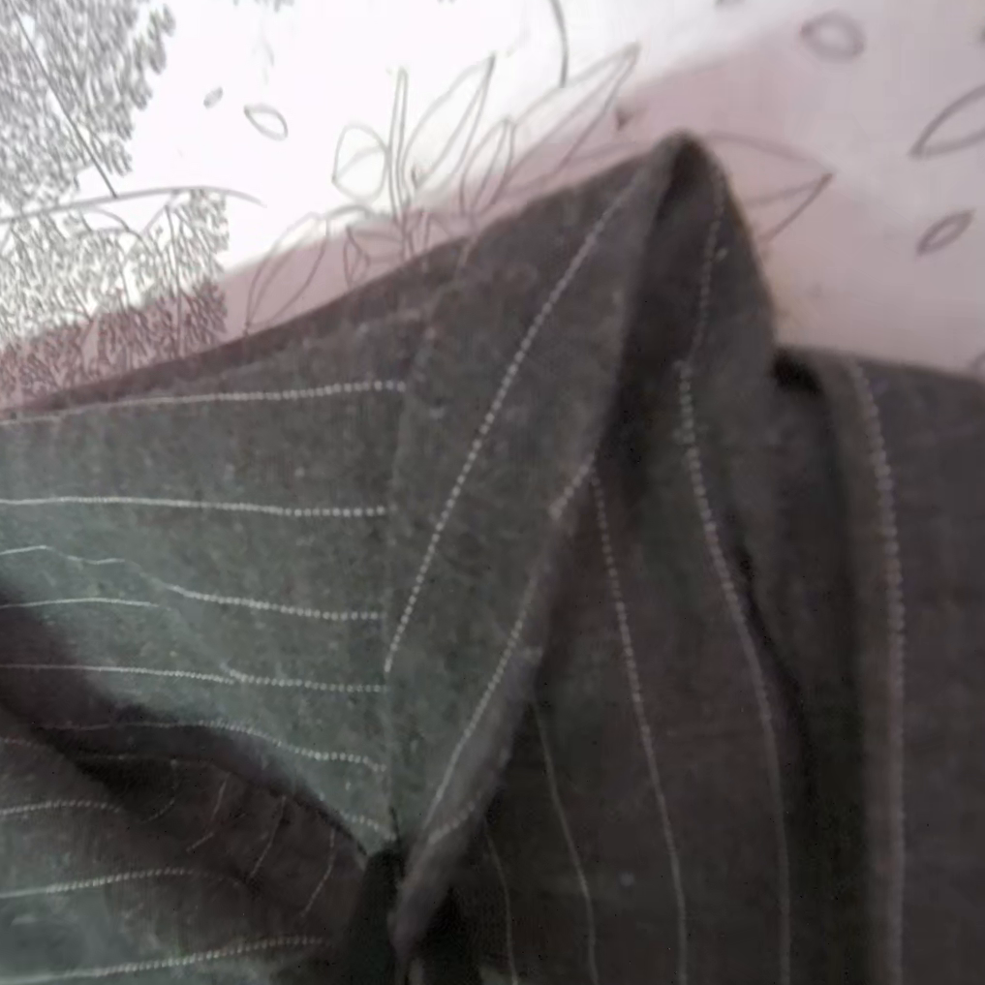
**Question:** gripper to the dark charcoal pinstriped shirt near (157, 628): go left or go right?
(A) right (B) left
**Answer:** B

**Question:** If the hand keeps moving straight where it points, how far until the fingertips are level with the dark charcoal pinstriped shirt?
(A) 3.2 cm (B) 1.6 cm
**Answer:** A

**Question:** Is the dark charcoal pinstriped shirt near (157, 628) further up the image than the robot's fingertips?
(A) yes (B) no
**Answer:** A

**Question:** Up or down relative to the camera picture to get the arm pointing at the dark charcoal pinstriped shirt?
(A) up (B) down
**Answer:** A

